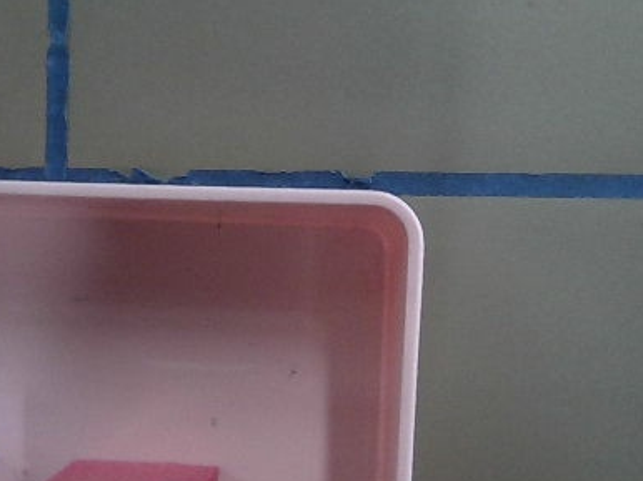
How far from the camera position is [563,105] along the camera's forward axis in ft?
1.046

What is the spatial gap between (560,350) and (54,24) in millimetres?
261

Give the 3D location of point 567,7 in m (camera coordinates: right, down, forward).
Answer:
(0.103, -0.098, 0.318)

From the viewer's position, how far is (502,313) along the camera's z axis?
1.062 ft

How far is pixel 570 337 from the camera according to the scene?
1.054ft

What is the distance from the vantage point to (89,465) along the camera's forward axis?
33.4cm

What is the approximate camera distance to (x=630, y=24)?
1.035 ft

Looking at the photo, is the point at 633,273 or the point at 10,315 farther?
the point at 10,315

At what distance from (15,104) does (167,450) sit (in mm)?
166

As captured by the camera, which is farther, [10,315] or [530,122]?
[10,315]

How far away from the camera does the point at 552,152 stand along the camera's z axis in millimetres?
320

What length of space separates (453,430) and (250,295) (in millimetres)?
103

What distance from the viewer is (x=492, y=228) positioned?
32.3 cm

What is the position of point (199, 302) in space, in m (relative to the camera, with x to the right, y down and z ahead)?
(-0.053, 0.026, 0.333)

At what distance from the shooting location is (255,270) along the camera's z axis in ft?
1.083

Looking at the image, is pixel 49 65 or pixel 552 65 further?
pixel 49 65

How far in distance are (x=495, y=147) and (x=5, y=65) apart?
218 millimetres

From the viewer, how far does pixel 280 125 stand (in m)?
0.330

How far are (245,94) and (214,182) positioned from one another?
0.133 ft

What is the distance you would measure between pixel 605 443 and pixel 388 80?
6.94 inches

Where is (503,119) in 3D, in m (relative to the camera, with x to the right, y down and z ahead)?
(0.077, -0.051, 0.321)
